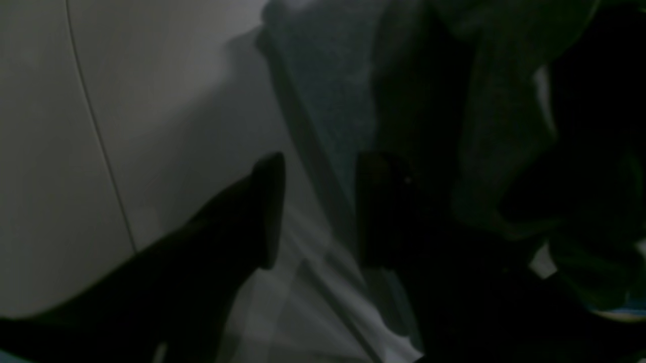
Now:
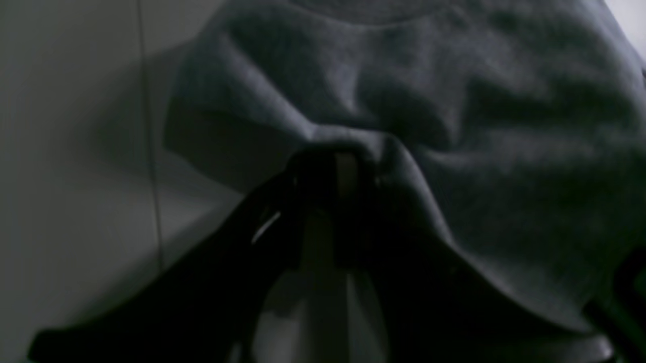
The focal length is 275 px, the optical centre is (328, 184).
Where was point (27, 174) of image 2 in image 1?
out of view
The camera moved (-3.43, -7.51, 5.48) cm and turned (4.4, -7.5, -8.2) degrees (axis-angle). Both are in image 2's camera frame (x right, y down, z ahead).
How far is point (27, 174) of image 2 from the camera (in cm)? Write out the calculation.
In image 1: out of view, so can't triangulate
Depth ≈ 8.6 cm
